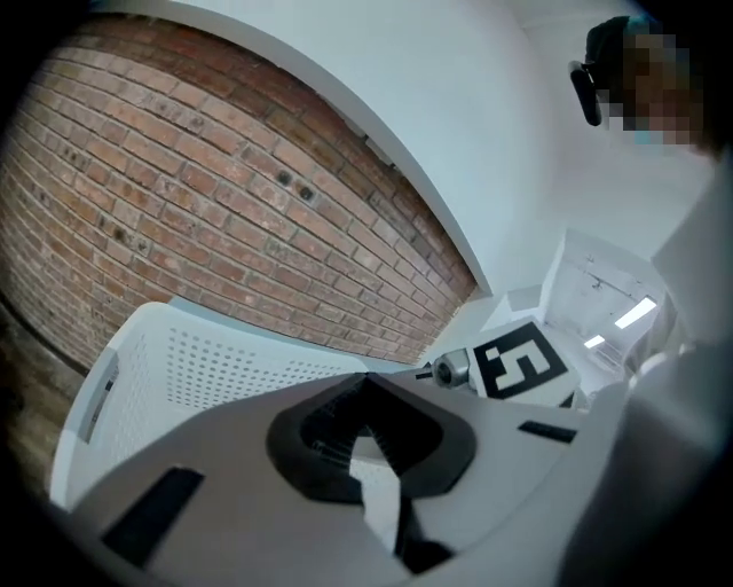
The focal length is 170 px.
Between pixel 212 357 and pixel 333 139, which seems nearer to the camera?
pixel 212 357

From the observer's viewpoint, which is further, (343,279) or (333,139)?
(343,279)

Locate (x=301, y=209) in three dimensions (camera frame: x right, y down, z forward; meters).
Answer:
(-0.179, -0.223, 0.437)

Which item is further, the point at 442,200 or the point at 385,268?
the point at 385,268

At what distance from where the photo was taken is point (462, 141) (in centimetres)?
39.0

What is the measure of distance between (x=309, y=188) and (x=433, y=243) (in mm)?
531

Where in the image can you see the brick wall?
(207, 196)

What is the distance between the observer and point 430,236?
67.8 centimetres

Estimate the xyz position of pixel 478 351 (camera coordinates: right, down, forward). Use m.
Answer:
(0.085, 0.047, 0.114)

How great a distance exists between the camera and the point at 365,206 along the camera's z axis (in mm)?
513

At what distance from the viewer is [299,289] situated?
536 mm

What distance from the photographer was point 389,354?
0.92m

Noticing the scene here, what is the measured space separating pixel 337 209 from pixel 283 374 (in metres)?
0.44

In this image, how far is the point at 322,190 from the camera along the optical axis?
0.44 m

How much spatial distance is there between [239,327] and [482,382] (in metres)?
0.60

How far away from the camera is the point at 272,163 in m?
0.35

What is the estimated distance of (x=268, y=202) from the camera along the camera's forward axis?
0.39 metres

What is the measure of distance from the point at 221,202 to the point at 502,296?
133.3 centimetres
